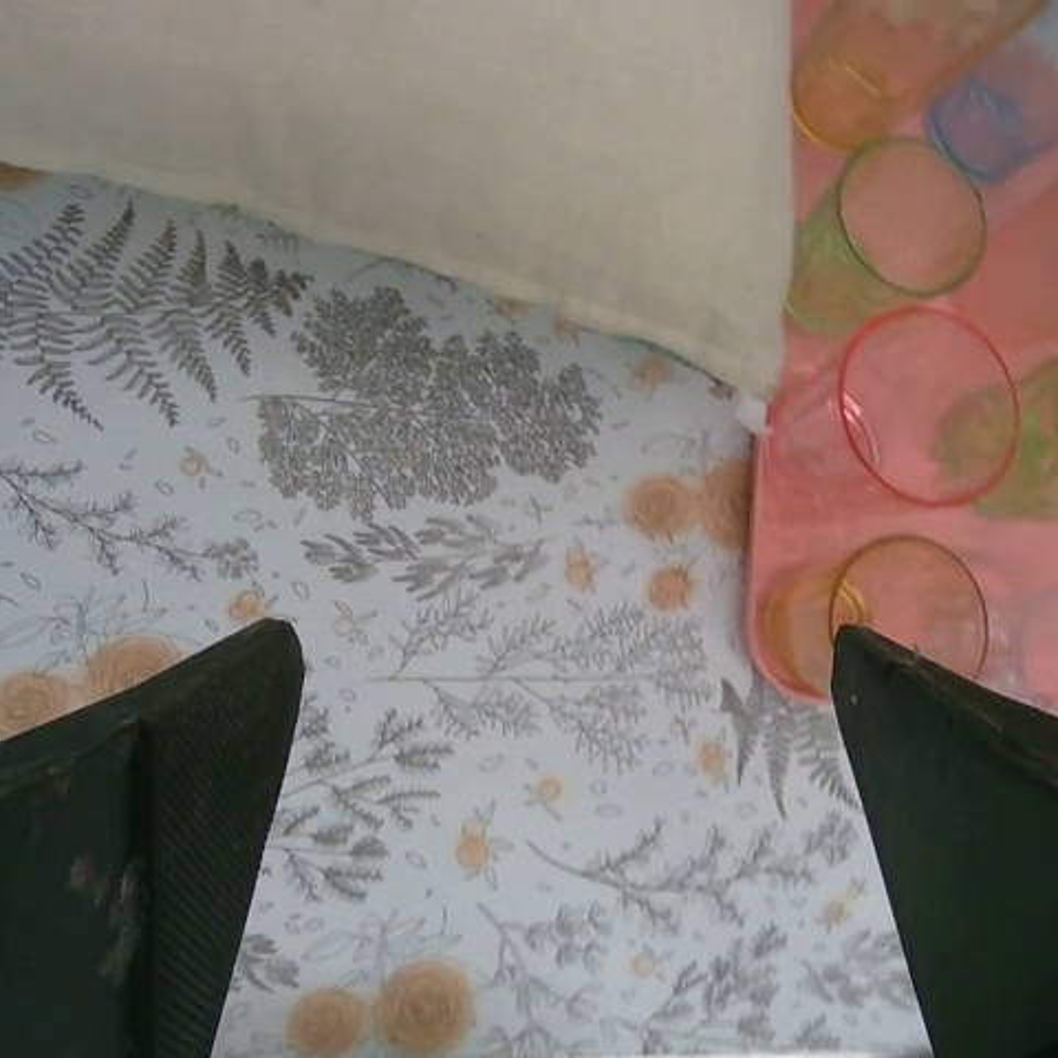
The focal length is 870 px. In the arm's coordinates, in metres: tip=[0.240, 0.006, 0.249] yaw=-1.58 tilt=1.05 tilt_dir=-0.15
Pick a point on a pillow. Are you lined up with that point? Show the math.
Pillow: at (571, 155)
Where the gripper would land if lowered straight down: (442, 660)
Gap right in the picture ≈ 0.030 m
Gap up in the picture ≈ 0.172 m
Picture right, in the arm's axes = (cos(yaw), sin(yaw)) = (cos(-1.58), sin(-1.58)) = (-0.009, -1.000)
Picture up, in the arm's axes = (-sin(yaw), cos(yaw)) = (1.000, -0.009)
Move = gap right × picture right + gap up × picture up = 0.030 × (-0.009, -1.000) + 0.172 × (1.000, -0.009) = (0.172, -0.032) m
Target = tip + move = (0.240, 0.006) + (0.172, -0.032) = (0.412, -0.026) m
Distance to move = √(0.172² + (-0.032)²) = 0.175 m
Lined up (within 0.02 m)? 0.175 ≥ 0.02, so no
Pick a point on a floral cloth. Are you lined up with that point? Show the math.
Floral cloth: at (190, 424)
Where the gripper would land if lowered straight down: (442, 660)
Gap right in the picture ≈ -0.111 m
Gap up in the picture ≈ 0.100 m
Picture right, in the arm's axes = (cos(yaw), sin(yaw)) = (cos(-1.58), sin(-1.58)) = (-0.009, -1.000)
Picture up, in the arm's axes = (-sin(yaw), cos(yaw)) = (1.000, -0.009)
Move = gap right × picture right + gap up × picture up = -0.111 × (-0.009, -1.000) + 0.100 × (1.000, -0.009) = (0.101, 0.110) m
Target = tip + move = (0.240, 0.006) + (0.101, 0.110) = (0.341, 0.116) m
Distance to move = √(0.101² + 0.110²) = 0.149 m
Lined up (within 0.02 m)? 0.149 ≥ 0.02, so no
